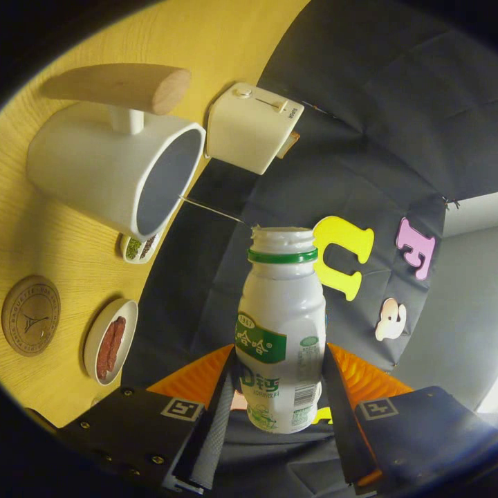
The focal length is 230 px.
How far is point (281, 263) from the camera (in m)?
0.105
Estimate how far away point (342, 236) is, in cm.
90.1
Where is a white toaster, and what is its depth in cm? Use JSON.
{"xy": [252, 128], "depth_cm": 39.4}
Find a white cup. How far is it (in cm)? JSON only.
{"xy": [115, 169], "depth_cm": 7.2}
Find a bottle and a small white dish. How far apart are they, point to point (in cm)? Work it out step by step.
Bottle: pixel (282, 331), depth ~ 10.2 cm
Small white dish: pixel (111, 341), depth ~ 27.2 cm
Gap in the image plane ~ 31.1 cm
Depth gap = 27.2 - 10.2 = 17.0 cm
Total distance = sqrt(gap in the image plane**2 + depth gap**2) = sqrt(31.1**2 + 17.0**2) = 35.4 cm
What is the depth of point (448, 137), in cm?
74.8
